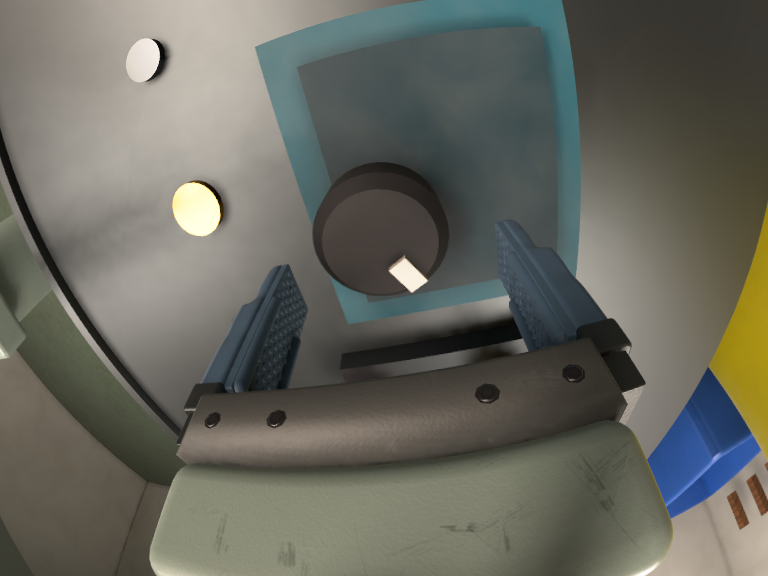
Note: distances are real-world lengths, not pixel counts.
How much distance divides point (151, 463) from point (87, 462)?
847 millimetres

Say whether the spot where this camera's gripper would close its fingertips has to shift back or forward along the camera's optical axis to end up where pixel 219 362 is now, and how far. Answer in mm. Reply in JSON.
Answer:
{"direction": "back", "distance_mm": 53}

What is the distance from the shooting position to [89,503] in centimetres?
204.3

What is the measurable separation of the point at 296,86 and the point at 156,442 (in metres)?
3.206

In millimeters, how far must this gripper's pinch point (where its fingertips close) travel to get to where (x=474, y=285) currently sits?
76

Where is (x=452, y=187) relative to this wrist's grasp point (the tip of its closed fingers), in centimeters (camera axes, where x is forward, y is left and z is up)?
(1.1, -3.0, 4.3)

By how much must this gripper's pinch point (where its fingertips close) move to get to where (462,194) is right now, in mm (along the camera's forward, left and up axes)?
(13, -36, 40)

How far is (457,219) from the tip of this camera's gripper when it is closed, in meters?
0.049

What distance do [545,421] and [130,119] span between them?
35.8cm

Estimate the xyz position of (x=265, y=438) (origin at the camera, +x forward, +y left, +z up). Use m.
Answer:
(0.061, 0.024, -0.031)

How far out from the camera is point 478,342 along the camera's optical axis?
1.089 ft

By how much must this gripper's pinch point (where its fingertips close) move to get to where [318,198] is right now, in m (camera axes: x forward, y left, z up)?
(0.024, 0.041, 0.040)

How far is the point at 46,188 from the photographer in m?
0.244

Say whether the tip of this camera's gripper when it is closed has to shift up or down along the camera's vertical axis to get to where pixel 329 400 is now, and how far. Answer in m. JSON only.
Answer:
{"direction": "down", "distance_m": 0.032}

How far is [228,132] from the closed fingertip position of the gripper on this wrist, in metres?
0.196

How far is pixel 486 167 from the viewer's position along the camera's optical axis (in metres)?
0.158

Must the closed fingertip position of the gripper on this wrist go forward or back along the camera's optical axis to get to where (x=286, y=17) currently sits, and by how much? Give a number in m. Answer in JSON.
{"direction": "forward", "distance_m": 0.031}

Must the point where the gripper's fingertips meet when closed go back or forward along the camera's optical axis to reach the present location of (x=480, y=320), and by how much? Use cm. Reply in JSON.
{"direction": "forward", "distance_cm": 18.5}

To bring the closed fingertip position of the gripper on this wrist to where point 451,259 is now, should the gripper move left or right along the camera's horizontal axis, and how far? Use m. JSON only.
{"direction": "right", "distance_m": 0.034}

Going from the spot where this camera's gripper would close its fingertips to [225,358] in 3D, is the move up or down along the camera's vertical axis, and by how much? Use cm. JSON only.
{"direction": "down", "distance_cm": 3.2}
